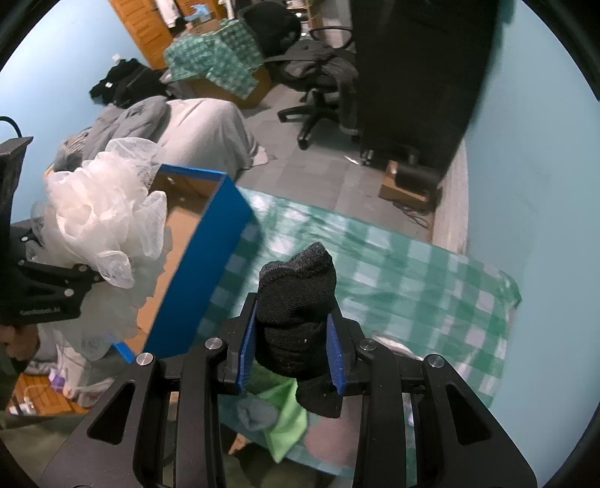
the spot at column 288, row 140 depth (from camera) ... 138 centimetres
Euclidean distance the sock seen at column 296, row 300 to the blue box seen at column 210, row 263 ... 25 centimetres
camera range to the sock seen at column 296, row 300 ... 10 centimetres
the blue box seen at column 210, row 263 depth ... 33 centimetres
